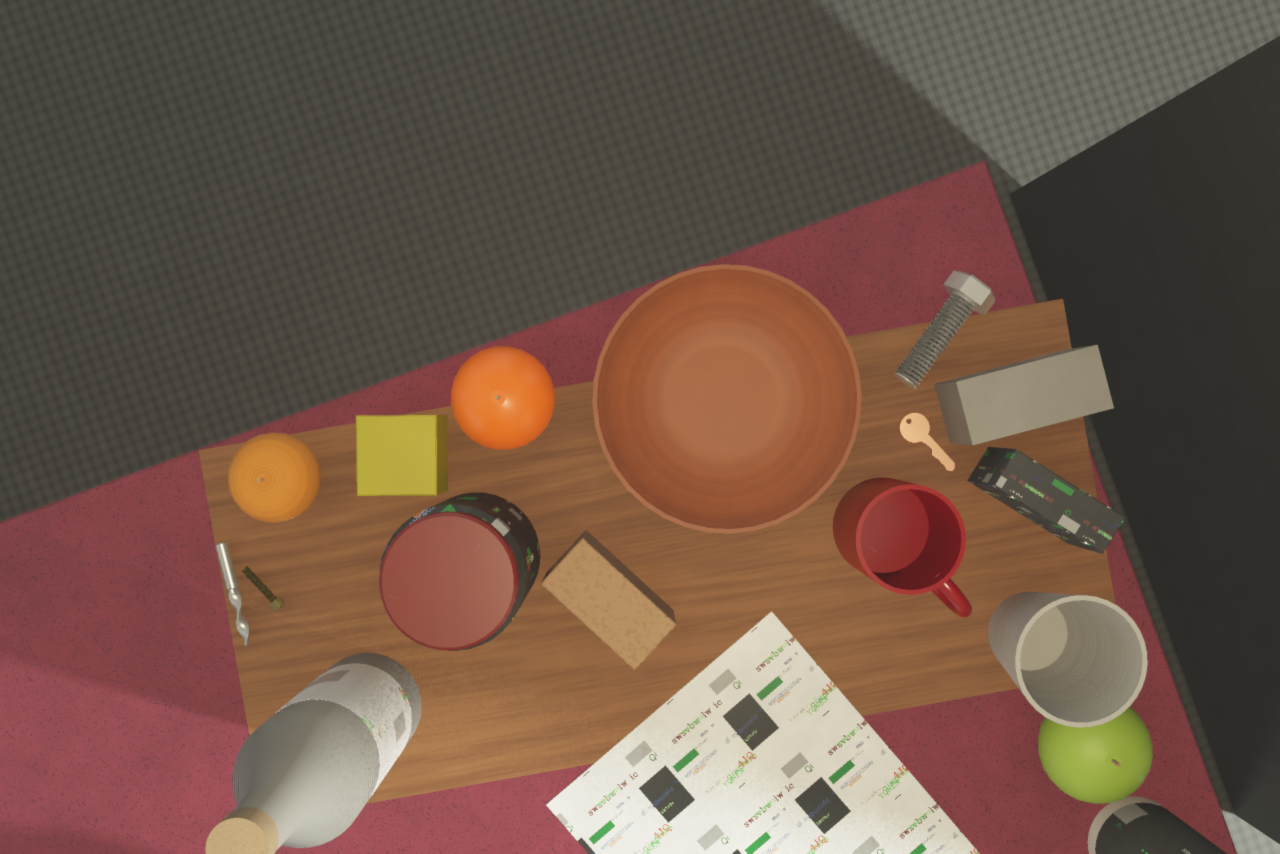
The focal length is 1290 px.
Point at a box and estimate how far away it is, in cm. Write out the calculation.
Position in the image: (610, 599)
Edge pixels: (562, 555), (657, 643)
Size in pixels = sqrt((657 - 562)^2 + (643 - 555)^2) = 129 px
Physical size: about 8.5 cm
Depth = focal length * physical size / size in pixels = 1290 * 8.5 / 129 = 85.0 cm
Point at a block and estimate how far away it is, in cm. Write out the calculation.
Position in the image: (1024, 395)
Edge pixels: (943, 417), (1104, 375)
Size in pixels = sqrt((1104 - 943)^2 + (417 - 375)^2) = 166 px
Physical size: about 10.7 cm
Depth = focal length * physical size / size in pixels = 1290 * 10.7 / 166 = 83.2 cm
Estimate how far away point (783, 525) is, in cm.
91.3
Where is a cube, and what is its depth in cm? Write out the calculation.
Position in the image: (402, 455)
Edge pixels: (357, 455), (447, 455)
Size in pixels = 447 - 357 = 90 px
Physical size: about 5.9 cm
Depth = focal length * physical size / size in pixels = 1290 * 5.9 / 90 = 84.6 cm
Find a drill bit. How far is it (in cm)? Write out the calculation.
Position in the image: (233, 589)
Edge pixels: (221, 543), (247, 644)
Size in pixels = sqrt((247 - 221)^2 + (644 - 543)^2) = 104 px
Physical size: about 7.3 cm
Depth = focal length * physical size / size in pixels = 1290 * 7.3 / 104 = 90.5 cm
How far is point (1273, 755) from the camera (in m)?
1.380
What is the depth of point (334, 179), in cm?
155.0
